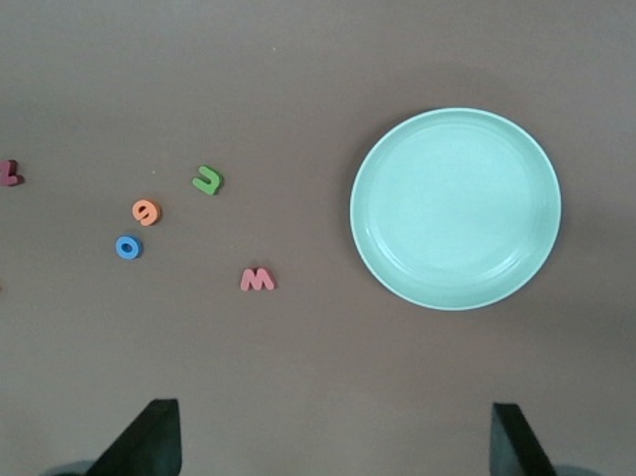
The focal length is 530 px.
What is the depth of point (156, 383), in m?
0.607
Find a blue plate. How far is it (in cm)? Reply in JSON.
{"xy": [456, 196], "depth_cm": 51.5}
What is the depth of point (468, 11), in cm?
47.2
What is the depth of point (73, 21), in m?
0.497
